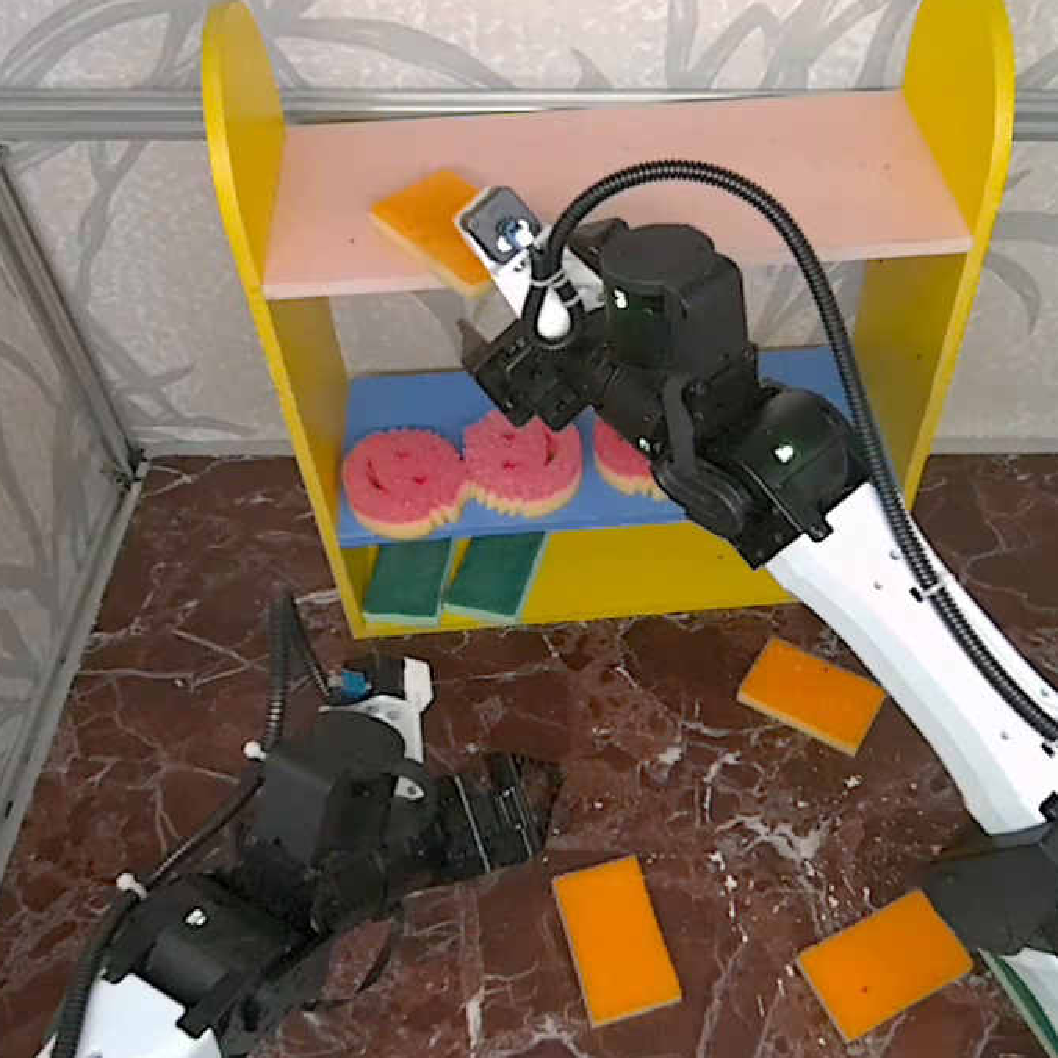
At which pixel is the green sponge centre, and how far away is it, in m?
(492, 584), 1.095 m
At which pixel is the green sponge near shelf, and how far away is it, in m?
(406, 576), 1.097 m
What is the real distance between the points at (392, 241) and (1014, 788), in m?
0.531
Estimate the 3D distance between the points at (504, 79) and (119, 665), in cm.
63.0
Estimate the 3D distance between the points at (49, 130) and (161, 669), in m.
0.473
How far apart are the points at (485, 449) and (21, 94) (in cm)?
48.1
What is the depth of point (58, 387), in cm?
115.7
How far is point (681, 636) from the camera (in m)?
1.090
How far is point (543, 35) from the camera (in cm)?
93.4
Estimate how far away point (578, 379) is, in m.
0.652
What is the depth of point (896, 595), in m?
0.559
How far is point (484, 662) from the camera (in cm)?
107.3
